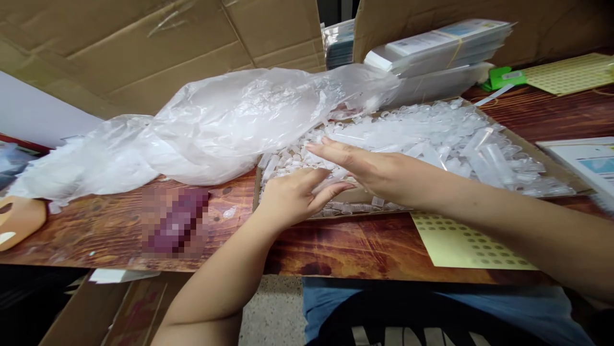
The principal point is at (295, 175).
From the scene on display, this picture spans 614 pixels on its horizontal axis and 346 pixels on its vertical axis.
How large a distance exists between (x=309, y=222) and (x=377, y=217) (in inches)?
4.55

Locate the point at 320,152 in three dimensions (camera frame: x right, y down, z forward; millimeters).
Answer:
(25, -30, 153)

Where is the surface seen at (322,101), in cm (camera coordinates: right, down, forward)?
(4.0, -13.7, 21.7)

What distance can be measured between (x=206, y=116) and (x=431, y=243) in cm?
38.1

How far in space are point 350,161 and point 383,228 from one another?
0.601ft

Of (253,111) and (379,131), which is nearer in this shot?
(253,111)

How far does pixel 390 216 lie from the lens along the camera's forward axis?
24.8 cm

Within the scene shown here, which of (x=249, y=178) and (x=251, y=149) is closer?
(x=251, y=149)

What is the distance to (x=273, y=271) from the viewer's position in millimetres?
244

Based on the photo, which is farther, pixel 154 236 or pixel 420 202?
pixel 154 236

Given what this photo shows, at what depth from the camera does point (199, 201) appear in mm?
373

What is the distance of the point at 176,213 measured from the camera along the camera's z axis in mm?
377

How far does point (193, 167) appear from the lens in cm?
30.9

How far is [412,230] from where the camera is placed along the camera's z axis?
23.1cm

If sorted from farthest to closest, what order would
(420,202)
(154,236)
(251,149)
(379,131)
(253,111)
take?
(154,236) > (379,131) > (251,149) > (253,111) > (420,202)

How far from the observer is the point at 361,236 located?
0.789ft

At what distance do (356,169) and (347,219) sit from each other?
0.532ft

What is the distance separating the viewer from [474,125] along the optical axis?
26.1 centimetres

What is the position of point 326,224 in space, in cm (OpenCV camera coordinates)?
(5.4, 11.2, 26.6)

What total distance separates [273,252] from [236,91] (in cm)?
33.7

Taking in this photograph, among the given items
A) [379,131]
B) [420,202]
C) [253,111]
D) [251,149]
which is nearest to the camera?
[420,202]

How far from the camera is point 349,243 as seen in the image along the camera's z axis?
240 millimetres

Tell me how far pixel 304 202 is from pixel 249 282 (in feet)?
0.55
